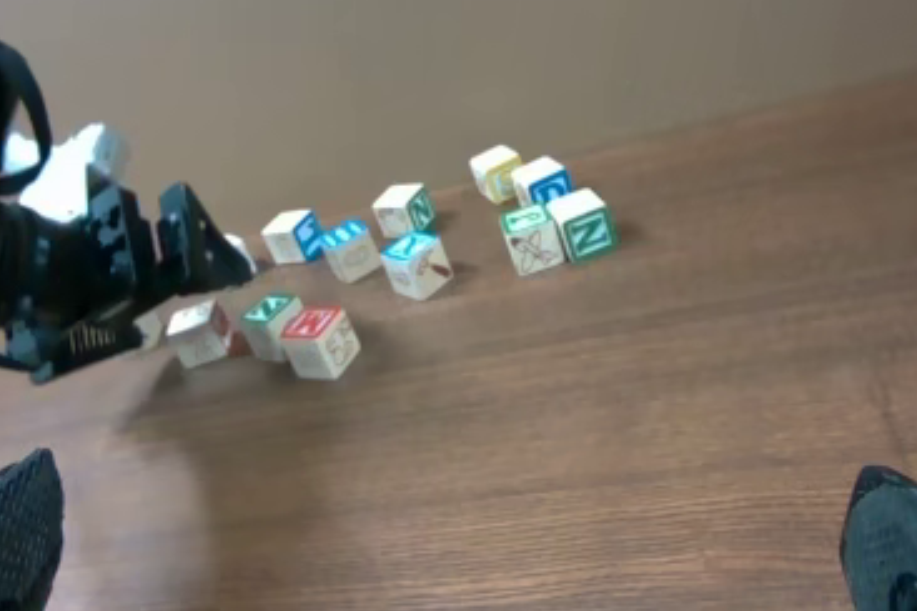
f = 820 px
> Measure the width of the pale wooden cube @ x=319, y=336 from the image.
3.9 cm
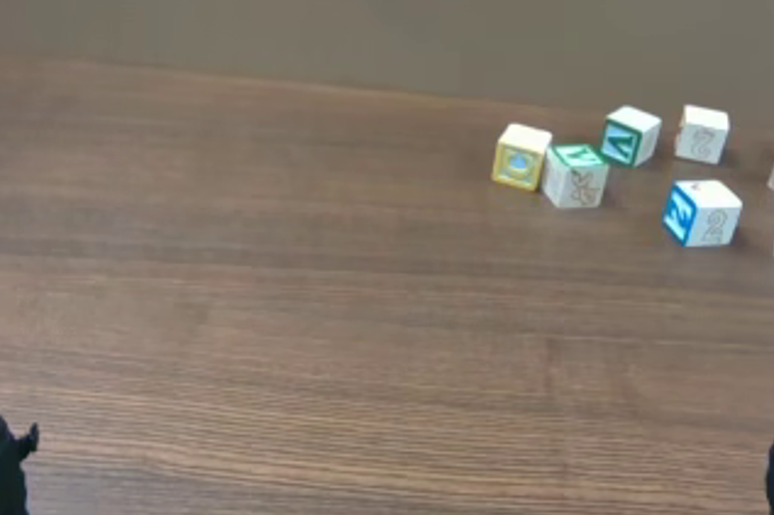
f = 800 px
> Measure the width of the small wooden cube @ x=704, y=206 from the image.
4.1 cm
